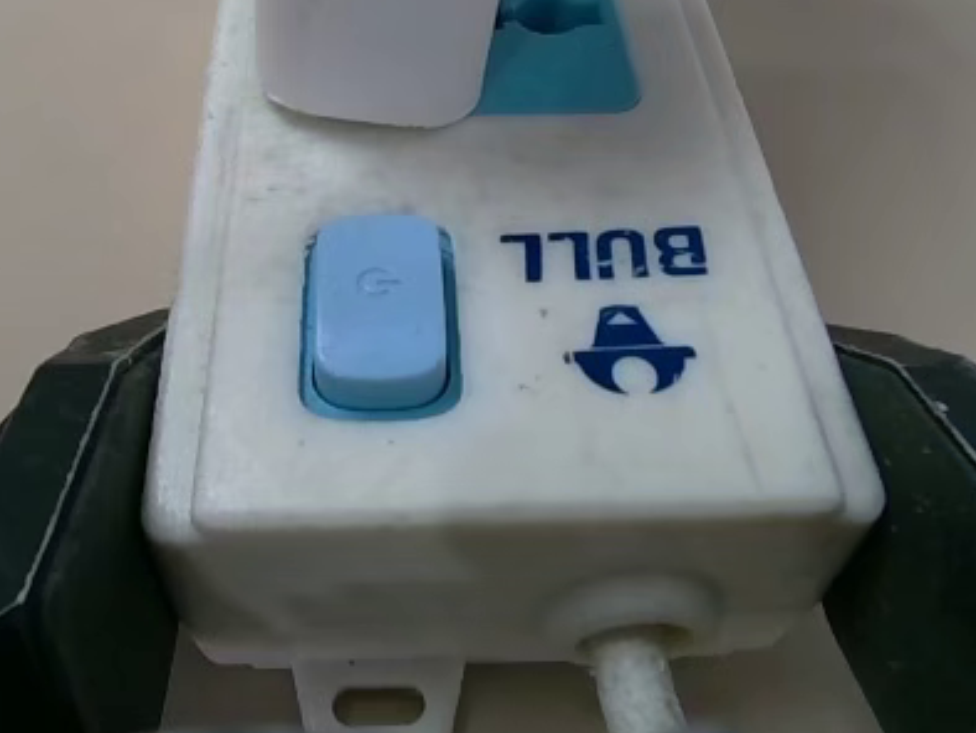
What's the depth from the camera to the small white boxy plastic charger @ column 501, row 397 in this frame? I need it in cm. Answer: I'd say 7.8 cm.
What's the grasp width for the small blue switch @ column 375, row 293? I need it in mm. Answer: About 11 mm.
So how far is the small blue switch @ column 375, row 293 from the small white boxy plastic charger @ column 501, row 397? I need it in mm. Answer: ~13 mm
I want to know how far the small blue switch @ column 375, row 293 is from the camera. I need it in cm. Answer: Its depth is about 8.1 cm.
